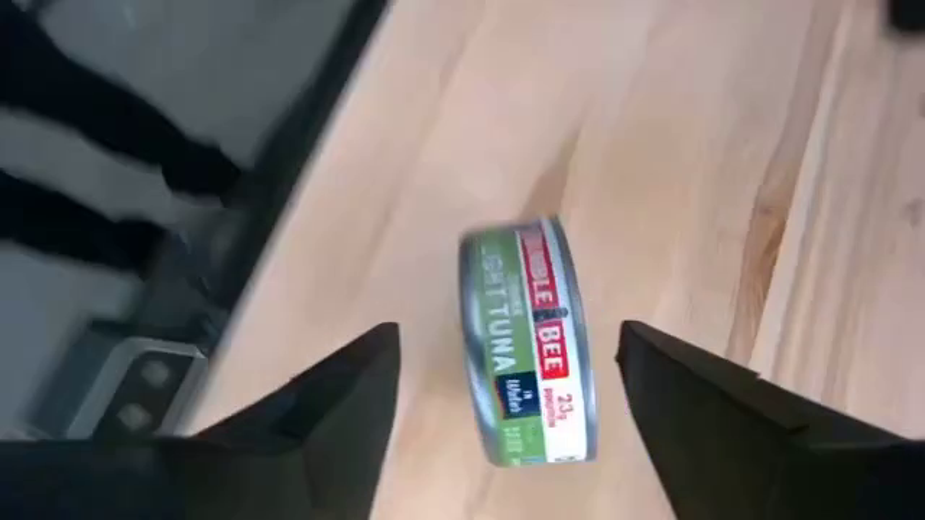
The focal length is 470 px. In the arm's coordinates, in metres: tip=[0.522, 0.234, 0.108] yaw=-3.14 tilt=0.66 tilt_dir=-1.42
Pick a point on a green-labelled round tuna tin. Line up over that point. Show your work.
Green-labelled round tuna tin: at (528, 343)
Spot straight below the gripper: (516, 350)
Offset right in the image ≈ 0.004 m
Offset up in the image ≈ 0.002 m
Image right, in the arm's axes = (cos(yaw), sin(yaw)) = (cos(-3.14), sin(-3.14)) = (-1.000, -0.002)
Image up, in the arm's axes = (-sin(yaw), cos(yaw)) = (0.002, -1.000)
Move = offset right · image right + offset up · image up = 0.004 · (-1.000, -0.002) + 0.002 · (0.002, -1.000) = (-0.004, -0.002) m
Target = tip + move = (0.522, 0.234) + (-0.004, -0.002) = (0.518, 0.232) m
Length of the move = √((-0.004)² + (-0.002)²) = 0.004 m
Lined up before the move (within 0.02 m)? 0.004 < 0.02, so yes
